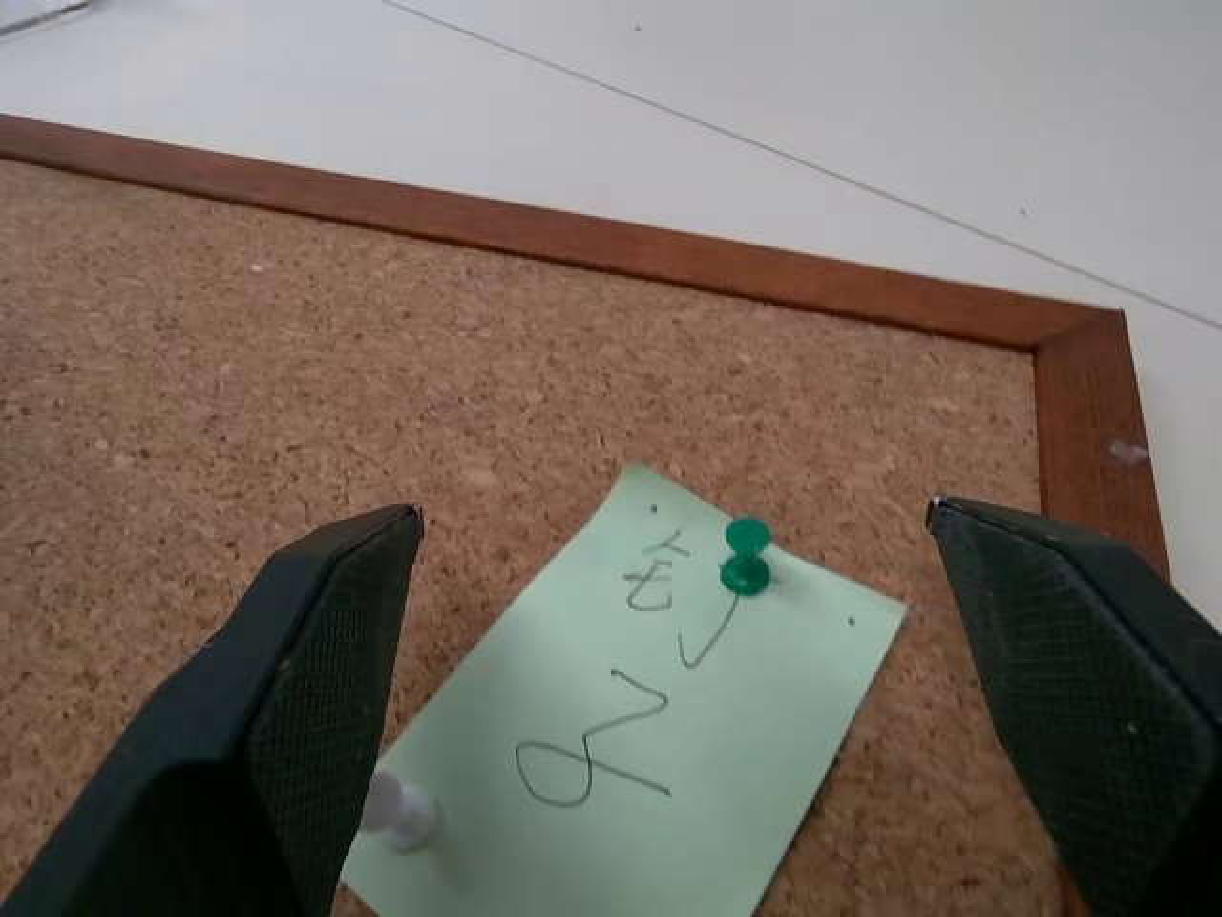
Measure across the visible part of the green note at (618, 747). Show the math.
Actual span ≈ 5.1 cm
Opposite edges: (461, 664), (792, 839)
Apparent span = √((792 - 461)² + (839 - 664)²) = 374 px
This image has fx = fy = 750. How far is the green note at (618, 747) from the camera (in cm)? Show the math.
Depth = focal length × actual span / apparent span = 750 × 5.1 / 374 = 10.2 cm
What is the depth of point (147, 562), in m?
0.123
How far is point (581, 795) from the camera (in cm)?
10.0
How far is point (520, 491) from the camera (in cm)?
13.3
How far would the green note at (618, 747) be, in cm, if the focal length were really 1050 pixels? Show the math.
Depth = focal length × actual span / apparent span = 1050 × 5.1 / 374 = 14.3 cm
